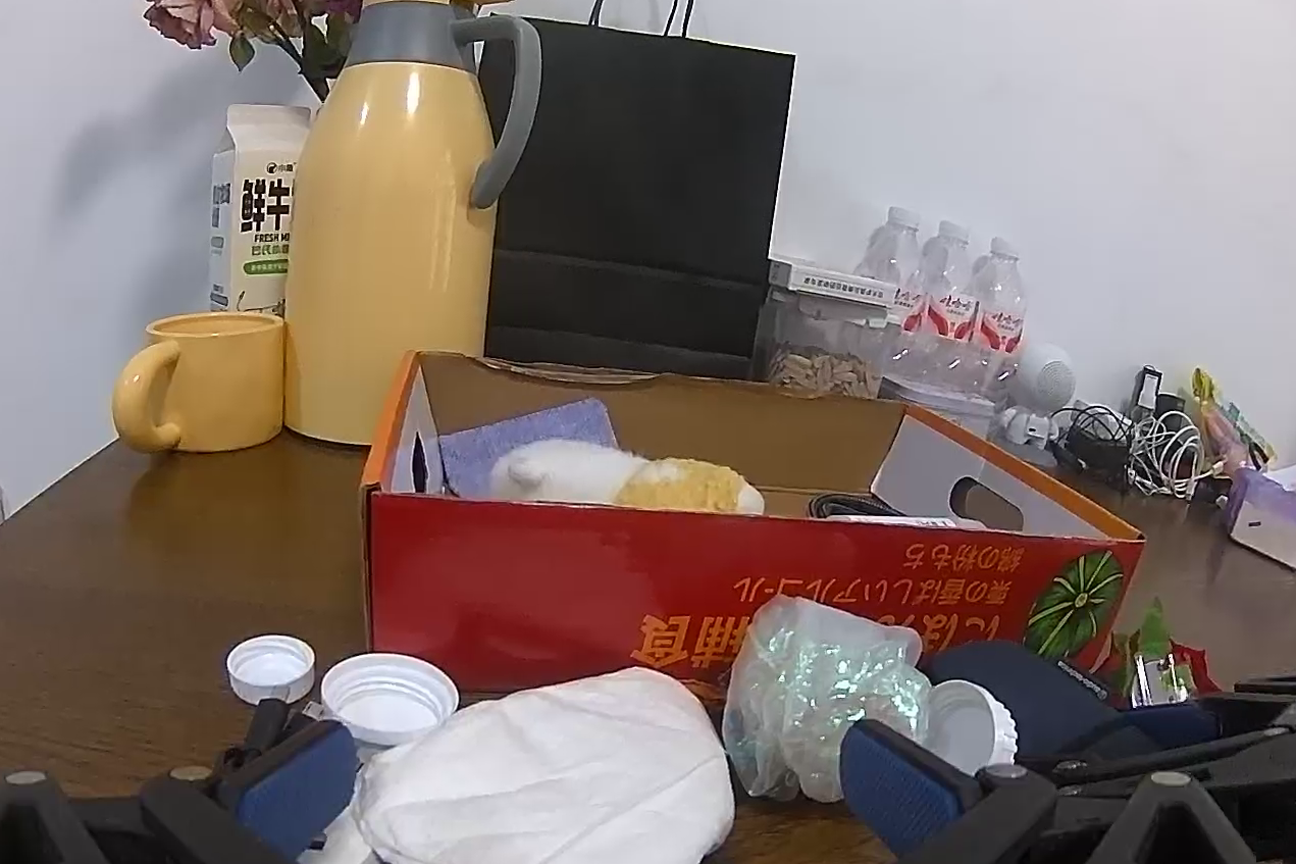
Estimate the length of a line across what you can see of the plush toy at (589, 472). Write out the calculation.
True size ≈ 10.6 cm
Endpoints: (495, 467), (747, 483)
Size in pixels = sqrt((747 - 495)^2 + (483 - 467)^2) = 253 px
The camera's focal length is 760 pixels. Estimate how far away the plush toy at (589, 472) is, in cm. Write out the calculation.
Depth = focal length * true size / size in pixels = 760 * 10.6 / 253 = 31.8 cm
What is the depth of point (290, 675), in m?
0.227
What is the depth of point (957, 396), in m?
0.630
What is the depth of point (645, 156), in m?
0.550
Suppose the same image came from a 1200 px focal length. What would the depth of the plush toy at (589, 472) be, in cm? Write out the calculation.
Depth = focal length * true size / size in pixels = 1200 * 10.6 / 253 = 50.3 cm
